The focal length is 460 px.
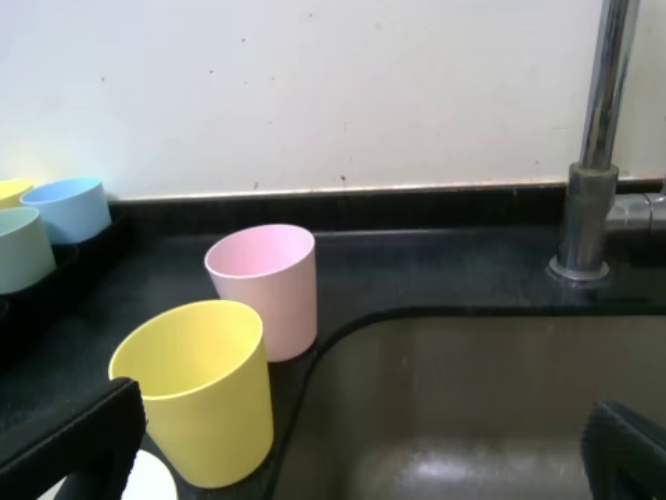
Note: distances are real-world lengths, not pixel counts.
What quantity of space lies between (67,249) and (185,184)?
13.7 cm

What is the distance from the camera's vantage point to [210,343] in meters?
0.276

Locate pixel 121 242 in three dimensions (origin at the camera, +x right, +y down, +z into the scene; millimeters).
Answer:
(-234, -8, 520)

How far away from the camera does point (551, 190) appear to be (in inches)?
18.01

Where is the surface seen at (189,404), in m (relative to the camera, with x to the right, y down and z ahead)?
(-0.066, 0.072, 0.214)

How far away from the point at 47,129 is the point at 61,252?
0.155 meters

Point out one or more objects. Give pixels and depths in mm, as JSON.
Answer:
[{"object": "yellow cup", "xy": [200, 389], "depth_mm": 211}]

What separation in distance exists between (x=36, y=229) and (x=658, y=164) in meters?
0.610

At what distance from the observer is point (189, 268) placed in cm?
48.3

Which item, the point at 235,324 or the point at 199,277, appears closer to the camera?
the point at 235,324

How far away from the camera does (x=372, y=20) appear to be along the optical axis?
425 mm

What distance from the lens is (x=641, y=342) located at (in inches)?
13.33

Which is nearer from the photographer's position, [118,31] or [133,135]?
[118,31]

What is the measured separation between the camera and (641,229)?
1.181 feet

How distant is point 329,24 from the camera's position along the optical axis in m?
0.432

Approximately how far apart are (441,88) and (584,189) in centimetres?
17.2

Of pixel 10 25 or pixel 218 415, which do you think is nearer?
pixel 218 415

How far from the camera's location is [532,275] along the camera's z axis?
394 millimetres
